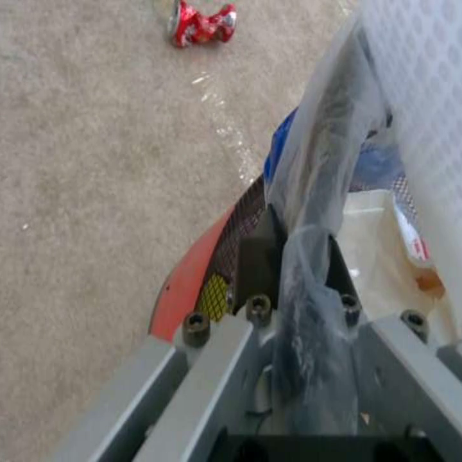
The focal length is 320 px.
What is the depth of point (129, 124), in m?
0.480
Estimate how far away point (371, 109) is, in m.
0.126
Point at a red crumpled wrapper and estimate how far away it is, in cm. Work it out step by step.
Location: (203, 22)
Endpoints: (168, 23), (235, 27)
Size in pixels = √((235 − 168)² + (27 − 23)²) = 67 px
True size ≈ 12.0 cm
Distance = focal length × true size ÷ size in pixels = 320 × 12.0 ÷ 67 = 57.3 cm
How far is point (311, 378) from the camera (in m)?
0.089
